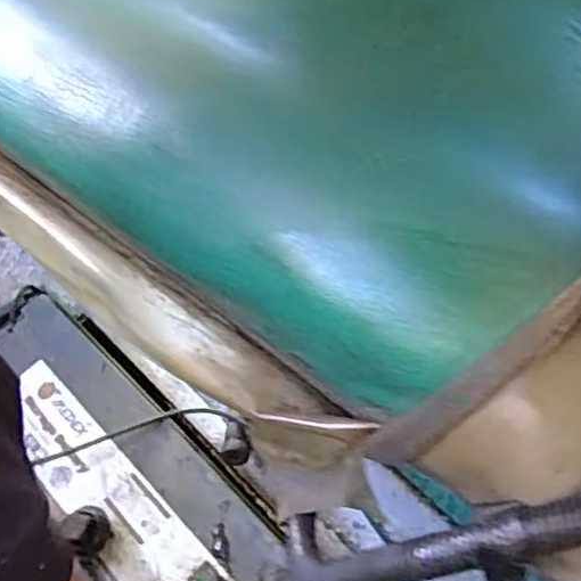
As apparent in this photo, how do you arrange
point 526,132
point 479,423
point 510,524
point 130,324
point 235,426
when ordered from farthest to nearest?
point 235,426 > point 130,324 > point 526,132 > point 479,423 > point 510,524

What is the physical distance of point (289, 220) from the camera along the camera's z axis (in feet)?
0.883

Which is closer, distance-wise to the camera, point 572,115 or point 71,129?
point 572,115

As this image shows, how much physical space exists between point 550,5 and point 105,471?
0.428m

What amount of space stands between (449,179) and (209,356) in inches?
5.37

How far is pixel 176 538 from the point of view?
19.34 inches

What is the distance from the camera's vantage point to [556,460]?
9.07 inches

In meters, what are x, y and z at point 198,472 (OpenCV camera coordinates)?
(-0.065, 0.130, 0.514)

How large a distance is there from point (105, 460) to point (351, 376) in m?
0.316

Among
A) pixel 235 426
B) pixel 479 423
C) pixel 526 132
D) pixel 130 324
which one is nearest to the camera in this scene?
pixel 479 423

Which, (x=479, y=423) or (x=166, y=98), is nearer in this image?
(x=479, y=423)

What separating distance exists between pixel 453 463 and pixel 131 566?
30.9 centimetres

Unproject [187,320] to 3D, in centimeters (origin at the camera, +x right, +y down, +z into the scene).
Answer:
(-4.8, 1.4, 33.3)

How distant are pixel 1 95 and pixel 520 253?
26.8cm

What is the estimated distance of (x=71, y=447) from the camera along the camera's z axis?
53.8 cm

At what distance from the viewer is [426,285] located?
247mm

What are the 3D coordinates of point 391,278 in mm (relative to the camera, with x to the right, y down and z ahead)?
(37, -5, 250)

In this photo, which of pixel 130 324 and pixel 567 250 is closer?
pixel 567 250

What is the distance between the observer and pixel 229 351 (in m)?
0.319

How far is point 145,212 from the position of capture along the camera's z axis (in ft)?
0.997

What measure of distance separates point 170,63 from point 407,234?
14.5cm

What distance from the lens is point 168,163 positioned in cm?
30.2

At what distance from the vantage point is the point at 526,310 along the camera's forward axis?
236mm
